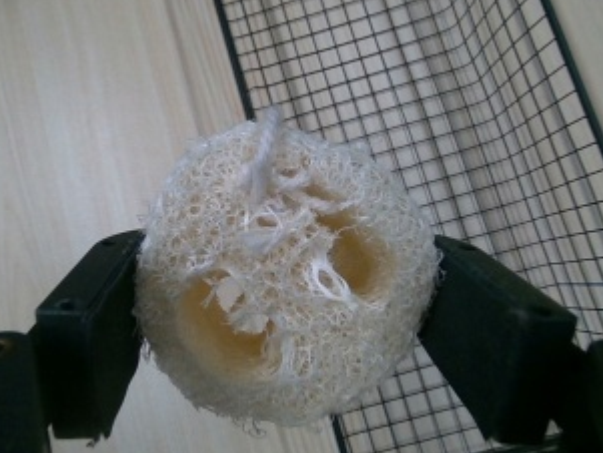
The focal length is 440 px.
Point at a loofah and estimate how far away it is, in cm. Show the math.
Location: (289, 257)
Edge pixels: (145, 226), (418, 327)
Size in pixels = √((418 − 145)² + (327 − 226)²) = 291 px
Real size ≈ 5.8 cm
Depth = focal length × real size ÷ size in pixels = 440 × 5.8 ÷ 291 = 8.8 cm
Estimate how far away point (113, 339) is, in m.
0.076
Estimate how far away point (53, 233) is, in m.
0.290
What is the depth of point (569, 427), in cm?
6.5
